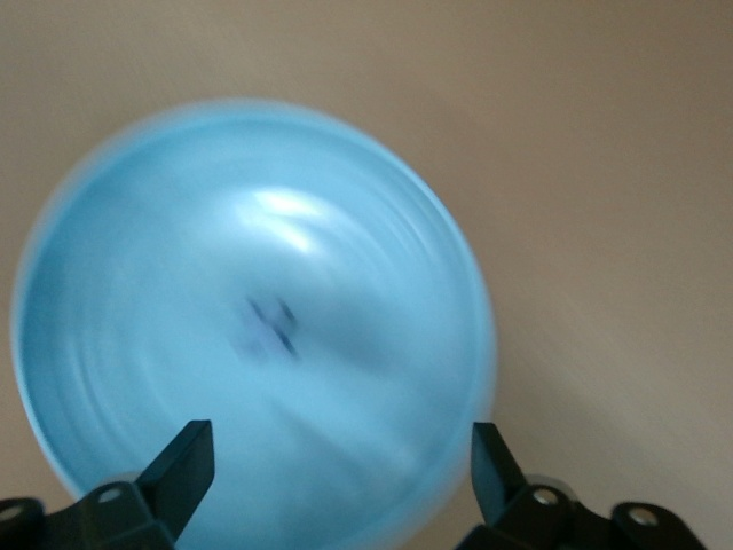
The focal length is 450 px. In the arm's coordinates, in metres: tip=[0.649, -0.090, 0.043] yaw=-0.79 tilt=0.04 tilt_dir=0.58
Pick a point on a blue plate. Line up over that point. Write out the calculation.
Blue plate: at (243, 268)
Where the gripper would land: (347, 411)
Offset right in the picture ≈ -0.046 m
Offset up in the picture ≈ 0.067 m
Picture right, in the arm's axes = (cos(yaw), sin(yaw)) = (cos(-0.79), sin(-0.79)) = (0.704, -0.710)
Picture up, in the arm's axes = (-sin(yaw), cos(yaw)) = (0.710, 0.704)
Move = offset right × picture right + offset up × picture up = -0.046 × (0.704, -0.710) + 0.067 × (0.710, 0.704) = (0.015, 0.080) m
Target = tip + move = (0.649, -0.090) + (0.015, 0.080) = (0.664, -0.010) m
Length of the move = √(0.015² + 0.080²) = 0.081 m
Lined up already (within 0.02 m)? 0.081 ≥ 0.02, so no
